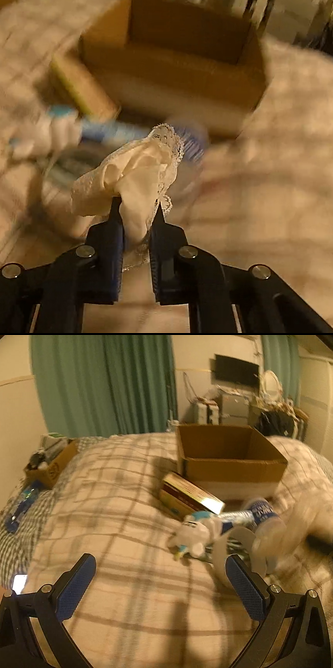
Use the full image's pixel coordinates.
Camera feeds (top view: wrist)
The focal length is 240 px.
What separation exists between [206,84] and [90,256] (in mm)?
217

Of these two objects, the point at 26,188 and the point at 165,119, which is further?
the point at 165,119

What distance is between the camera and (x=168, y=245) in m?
0.085

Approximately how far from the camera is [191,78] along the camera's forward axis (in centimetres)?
24.0

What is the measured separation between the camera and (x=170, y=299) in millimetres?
67

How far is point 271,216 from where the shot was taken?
0.585 feet

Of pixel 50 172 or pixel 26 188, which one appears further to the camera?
pixel 50 172

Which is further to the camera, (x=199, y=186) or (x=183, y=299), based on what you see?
(x=199, y=186)

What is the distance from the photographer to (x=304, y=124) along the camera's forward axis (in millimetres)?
295

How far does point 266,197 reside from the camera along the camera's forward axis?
0.198 metres

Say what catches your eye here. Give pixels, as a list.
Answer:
- crumpled white lace cloth (136, 166)

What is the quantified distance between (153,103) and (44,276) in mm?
244

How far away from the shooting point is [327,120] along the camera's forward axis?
0.297m

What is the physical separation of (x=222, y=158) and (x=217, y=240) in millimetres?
138

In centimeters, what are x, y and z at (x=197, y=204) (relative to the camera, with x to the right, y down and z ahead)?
(2.9, 3.4, 21.3)

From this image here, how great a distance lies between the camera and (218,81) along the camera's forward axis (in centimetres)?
23.7

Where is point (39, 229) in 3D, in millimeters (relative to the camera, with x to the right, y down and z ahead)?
(-107, 57, 181)

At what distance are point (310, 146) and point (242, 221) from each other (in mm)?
170
